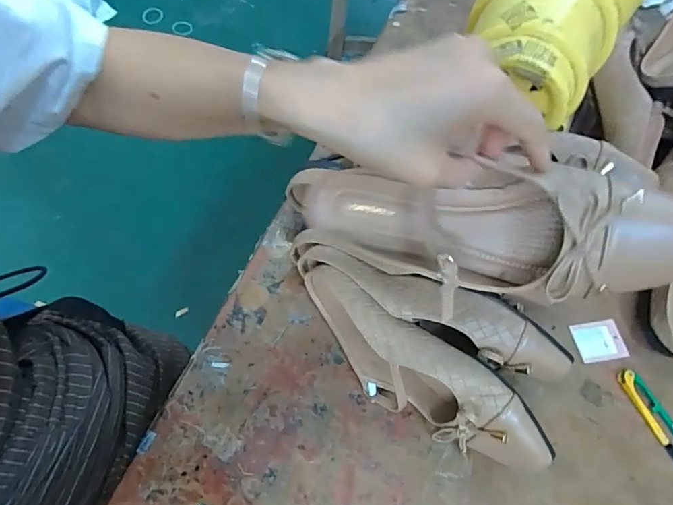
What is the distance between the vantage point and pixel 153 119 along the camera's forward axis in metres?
0.315

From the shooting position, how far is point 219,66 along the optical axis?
28.9 centimetres

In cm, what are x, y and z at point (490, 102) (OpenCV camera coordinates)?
(7.6, -7.3, 23.4)

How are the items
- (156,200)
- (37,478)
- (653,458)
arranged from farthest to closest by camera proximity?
(156,200), (653,458), (37,478)

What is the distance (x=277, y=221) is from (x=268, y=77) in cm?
23.4

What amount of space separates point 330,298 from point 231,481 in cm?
18.1

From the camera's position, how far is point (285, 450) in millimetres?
388

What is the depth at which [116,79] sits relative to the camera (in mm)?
307

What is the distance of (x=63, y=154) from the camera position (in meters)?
1.229

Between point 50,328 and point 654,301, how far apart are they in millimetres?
579

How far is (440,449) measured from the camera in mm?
398

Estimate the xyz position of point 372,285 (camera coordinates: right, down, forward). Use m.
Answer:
(0.031, 0.029, 0.387)

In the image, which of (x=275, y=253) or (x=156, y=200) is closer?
(x=275, y=253)

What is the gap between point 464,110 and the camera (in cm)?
23.7

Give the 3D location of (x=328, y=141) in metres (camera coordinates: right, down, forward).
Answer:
(-0.005, -0.060, 0.256)

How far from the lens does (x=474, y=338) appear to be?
37.4 cm

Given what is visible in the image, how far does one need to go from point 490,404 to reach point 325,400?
0.146m

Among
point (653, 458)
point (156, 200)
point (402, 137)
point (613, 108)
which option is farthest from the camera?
point (156, 200)

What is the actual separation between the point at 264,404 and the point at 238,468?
0.191 feet

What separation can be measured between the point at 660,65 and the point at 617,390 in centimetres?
36.7

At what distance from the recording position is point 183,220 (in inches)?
50.24

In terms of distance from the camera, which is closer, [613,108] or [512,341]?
[512,341]

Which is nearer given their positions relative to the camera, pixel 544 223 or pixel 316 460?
pixel 544 223
